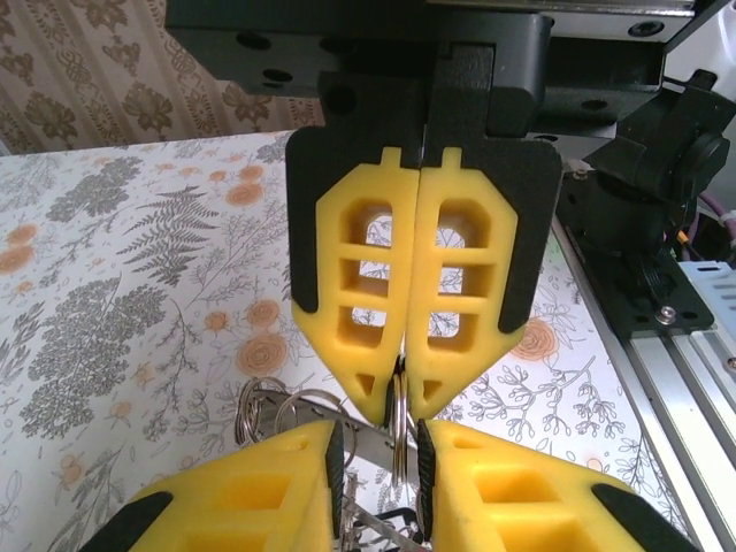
1. What's the straight distance from the point at x=255, y=159 over to the point at x=323, y=482 (m)? Tell me briefly.
The distance from the point at x=255, y=159 to the point at x=323, y=482 is 0.513 metres.
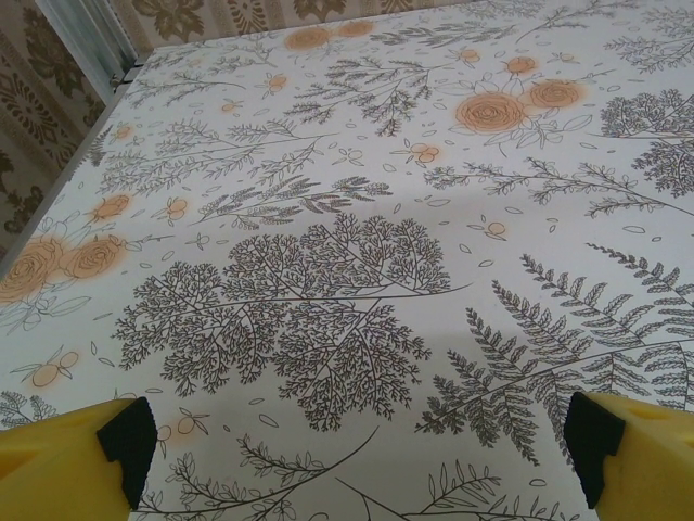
2. What's the straight distance from the point at x=214, y=223 over to the point at x=308, y=473 (m)? Tell me briefly.
The distance from the point at x=214, y=223 to the point at x=308, y=473 is 0.141 metres.
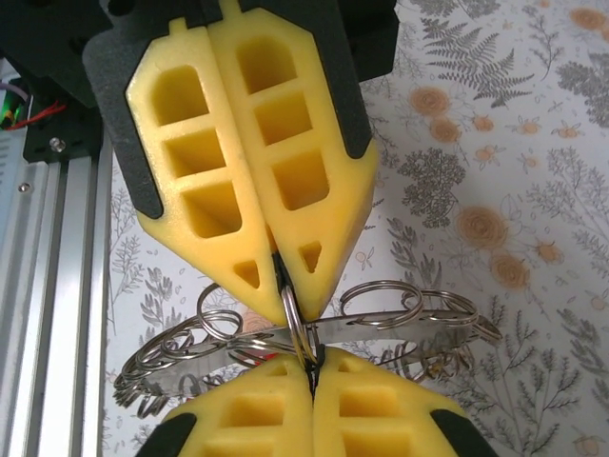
3. What's the straight distance from the point at x=320, y=132 over to the point at x=38, y=259 (m)? Tell me briefly.
The distance from the point at x=320, y=132 to the point at x=38, y=259 is 0.334 metres.
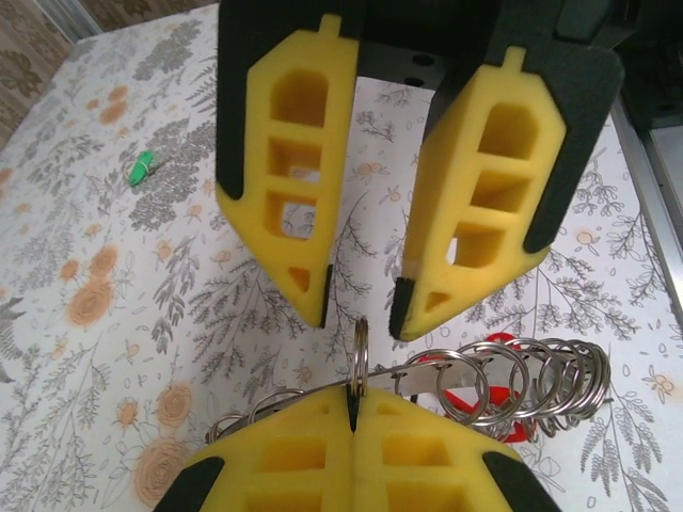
4. What's the straight distance from the point at x=403, y=86 over to the point at x=177, y=50 (m)? Tell me briefly.
The distance from the point at x=403, y=86 to the point at x=177, y=50 is 0.352 metres.
